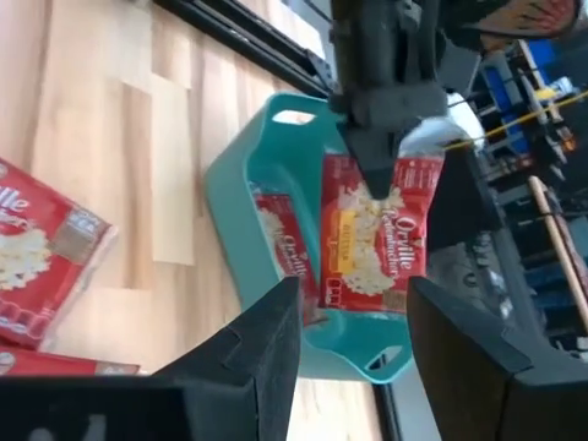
A straight line from the popcorn bag near (379, 239) to the spot at (494, 124) would be 2.880 metres long.
Along the camera's viewing axis, the popcorn bag near (379, 239) is 0.334 metres out.
From the viewpoint of this photo, the spot at (494, 124) is 2.768 metres away.
When the spot at (587, 82) and the spot at (237, 260) are compared by distance to the camera, the closer is the spot at (237, 260).
Straight-line distance, the spot at (88, 317) to the spot at (53, 119): 0.164 metres.
In the real scene, the spot at (587, 82) and the spot at (169, 406) are separated by 3.191 metres, point to point.
The distance between the lens and the spot at (150, 180) is 0.380 metres.
